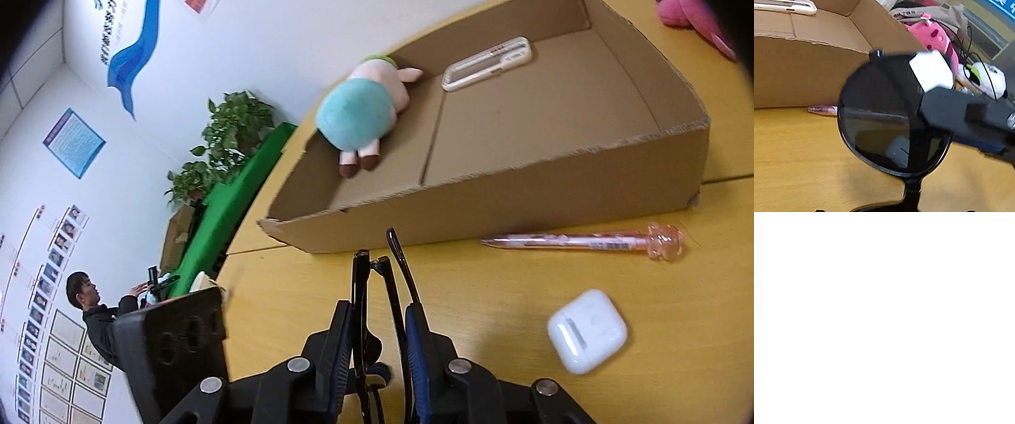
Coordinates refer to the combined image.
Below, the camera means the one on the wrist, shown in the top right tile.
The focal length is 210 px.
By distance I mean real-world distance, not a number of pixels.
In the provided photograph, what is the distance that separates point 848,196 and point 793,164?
5.4 cm

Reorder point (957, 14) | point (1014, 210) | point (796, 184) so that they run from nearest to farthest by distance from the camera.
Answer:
1. point (796, 184)
2. point (1014, 210)
3. point (957, 14)

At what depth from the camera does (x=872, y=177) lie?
0.185 meters

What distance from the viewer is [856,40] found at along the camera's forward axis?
1.314ft

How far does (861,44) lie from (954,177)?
0.299 m

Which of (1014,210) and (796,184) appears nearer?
(796,184)

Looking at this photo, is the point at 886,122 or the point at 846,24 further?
the point at 846,24

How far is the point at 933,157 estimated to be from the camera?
8.6 cm

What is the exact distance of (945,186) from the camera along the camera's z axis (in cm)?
23.4

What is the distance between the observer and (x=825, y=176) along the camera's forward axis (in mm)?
160

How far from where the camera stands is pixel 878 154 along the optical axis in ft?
0.281

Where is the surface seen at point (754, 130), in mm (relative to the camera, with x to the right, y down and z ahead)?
(-113, 15, 153)

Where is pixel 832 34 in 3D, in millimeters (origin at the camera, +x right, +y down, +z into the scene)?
(-97, -141, 368)

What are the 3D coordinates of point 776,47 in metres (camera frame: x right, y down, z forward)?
(-0.074, -0.045, 0.126)

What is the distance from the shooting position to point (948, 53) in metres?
0.571

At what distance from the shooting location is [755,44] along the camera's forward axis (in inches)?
4.50

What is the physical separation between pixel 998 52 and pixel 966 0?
12.21 inches

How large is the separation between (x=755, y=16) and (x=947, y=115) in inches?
13.97

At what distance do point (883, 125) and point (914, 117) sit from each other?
0.045 ft

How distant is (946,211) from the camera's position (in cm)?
20.2

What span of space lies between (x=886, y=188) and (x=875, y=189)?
13 millimetres

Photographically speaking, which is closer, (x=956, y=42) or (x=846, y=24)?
(x=846, y=24)

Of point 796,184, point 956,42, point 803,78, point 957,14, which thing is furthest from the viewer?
point 956,42
